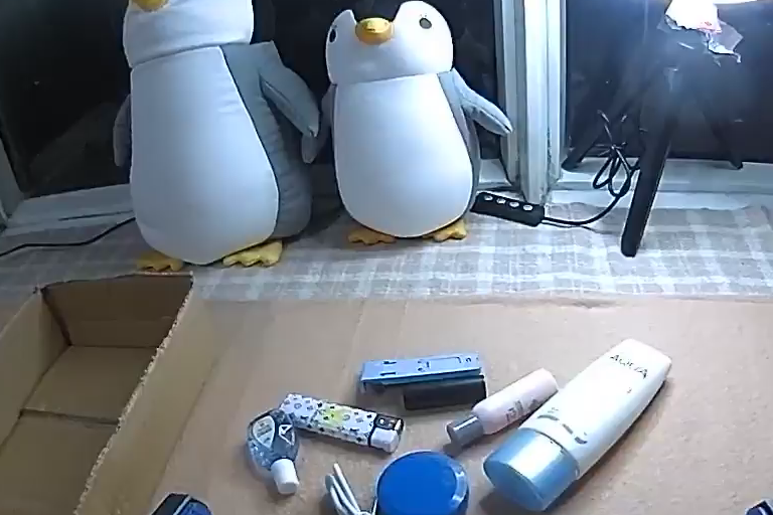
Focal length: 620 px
Sweeping your gaze from the left side of the picture, which of the blue lid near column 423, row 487 or the sunscreen tube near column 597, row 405 would you notice earlier? Answer: the blue lid
After a horizontal mirror of the image, is the sunscreen tube found to the right or left of the blue lid? Answer: left
